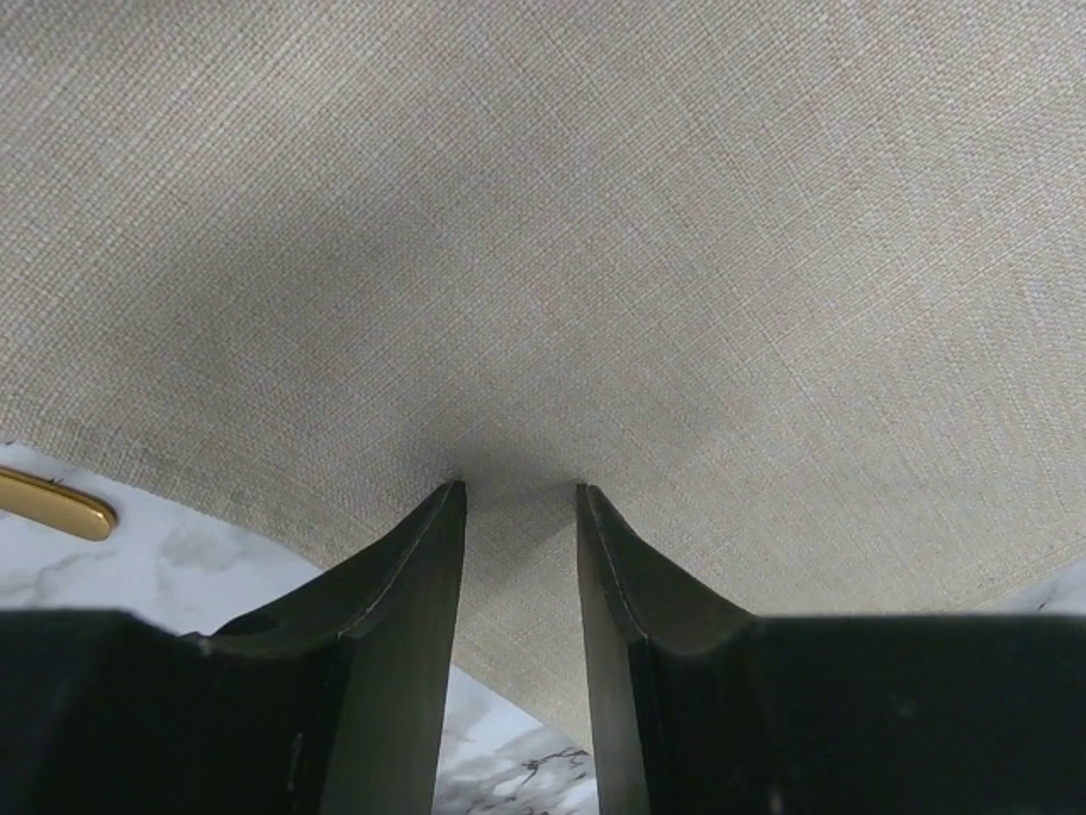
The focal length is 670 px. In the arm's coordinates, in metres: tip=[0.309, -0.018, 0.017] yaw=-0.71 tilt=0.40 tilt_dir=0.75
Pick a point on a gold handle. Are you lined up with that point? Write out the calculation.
Gold handle: at (27, 496)
Spot straight below the gripper: (519, 490)
Offset right in the picture ≈ -0.106 m
Offset up in the picture ≈ 0.004 m
Picture right, in the arm's axes = (cos(yaw), sin(yaw)) = (cos(-0.71), sin(-0.71)) = (0.758, -0.652)
Picture up, in the arm's axes = (-sin(yaw), cos(yaw)) = (0.652, 0.758)
Move = offset right × picture right + offset up × picture up = -0.106 × (0.758, -0.652) + 0.004 × (0.652, 0.758) = (-0.078, 0.072) m
Target = tip + move = (0.309, -0.018) + (-0.078, 0.072) = (0.231, 0.054) m
Length of the move = √((-0.078)² + 0.072²) = 0.106 m
Lined up (within 0.02 m)? 0.106 ≥ 0.02, so no
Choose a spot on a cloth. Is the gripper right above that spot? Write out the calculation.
Cloth: at (737, 264)
Spot straight below the gripper: (519, 490)
Offset right in the picture ≈ 0.043 m
Offset up in the picture ≈ 0.051 m
Picture right, in the arm's axes = (cos(yaw), sin(yaw)) = (cos(-0.71), sin(-0.71)) = (0.758, -0.652)
Picture up, in the arm's axes = (-sin(yaw), cos(yaw)) = (0.652, 0.758)
Move = offset right × picture right + offset up × picture up = 0.043 × (0.758, -0.652) + 0.051 × (0.652, 0.758) = (0.066, 0.011) m
Target = tip + move = (0.309, -0.018) + (0.066, 0.011) = (0.375, -0.007) m
Length of the move = √(0.066² + 0.011²) = 0.067 m
Lined up (within 0.02 m)? 0.067 ≥ 0.02, so no
